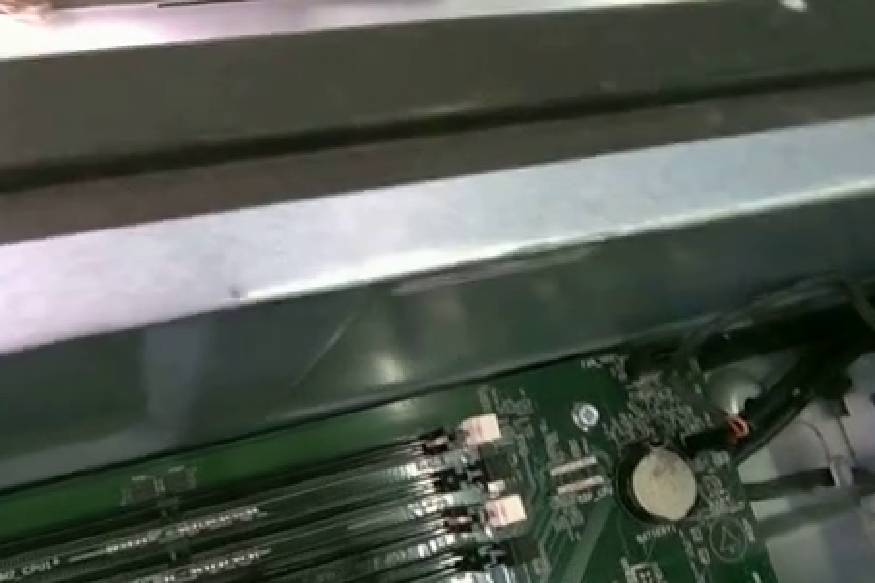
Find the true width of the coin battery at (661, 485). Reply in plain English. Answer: Best guess: 0.8 in.
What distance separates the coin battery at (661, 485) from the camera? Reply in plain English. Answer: It's 8.3 in away.
